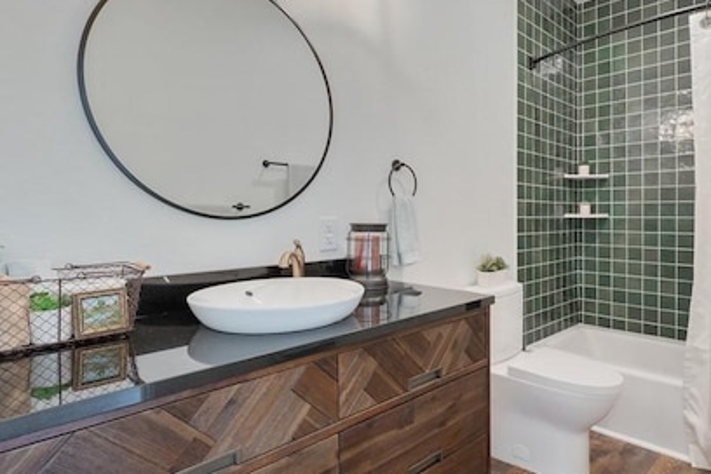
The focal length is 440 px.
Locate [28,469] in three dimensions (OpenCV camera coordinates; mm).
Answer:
(-445, 322, 711)

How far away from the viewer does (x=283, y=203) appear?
1.53 metres

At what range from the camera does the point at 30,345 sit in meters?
1.01

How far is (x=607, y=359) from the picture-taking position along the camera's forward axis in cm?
278

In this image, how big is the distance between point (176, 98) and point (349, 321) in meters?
0.82

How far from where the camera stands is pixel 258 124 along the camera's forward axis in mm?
1494

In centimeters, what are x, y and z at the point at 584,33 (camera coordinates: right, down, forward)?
(166, -147, 292)

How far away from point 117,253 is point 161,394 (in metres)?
0.58

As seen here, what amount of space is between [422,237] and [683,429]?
63.5 inches

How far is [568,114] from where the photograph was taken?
2.88 meters

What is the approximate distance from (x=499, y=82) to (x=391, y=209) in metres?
1.12

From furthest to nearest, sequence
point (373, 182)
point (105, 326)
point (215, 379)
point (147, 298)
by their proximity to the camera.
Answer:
point (373, 182) > point (147, 298) > point (105, 326) > point (215, 379)

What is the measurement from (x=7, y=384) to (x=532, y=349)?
2284 mm

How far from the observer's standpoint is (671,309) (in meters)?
2.52

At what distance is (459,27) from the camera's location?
6.93 ft

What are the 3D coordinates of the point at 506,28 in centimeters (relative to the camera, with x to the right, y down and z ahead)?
(87, -119, 236)

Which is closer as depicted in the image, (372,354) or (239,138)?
(372,354)

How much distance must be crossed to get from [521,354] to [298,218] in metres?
1.40

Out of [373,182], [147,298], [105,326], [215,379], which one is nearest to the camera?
[215,379]

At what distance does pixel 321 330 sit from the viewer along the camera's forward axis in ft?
3.51

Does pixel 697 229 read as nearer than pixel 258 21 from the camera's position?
No

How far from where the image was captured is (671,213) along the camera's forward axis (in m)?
2.49
